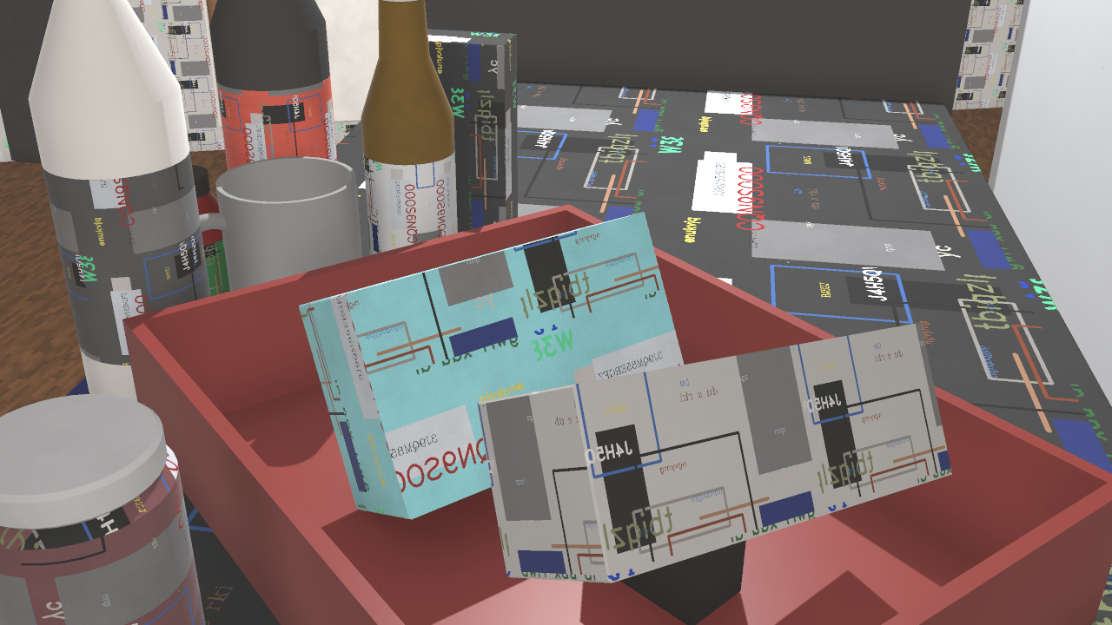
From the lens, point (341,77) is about 85.1 inches away.
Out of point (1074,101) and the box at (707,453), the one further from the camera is point (1074,101).
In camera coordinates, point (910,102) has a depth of 49.5 inches.
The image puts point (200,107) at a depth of 147.1 inches.
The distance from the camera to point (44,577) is 15.8 inches.
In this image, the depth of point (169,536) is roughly 16.9 inches.
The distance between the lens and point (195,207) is 24.6 inches.
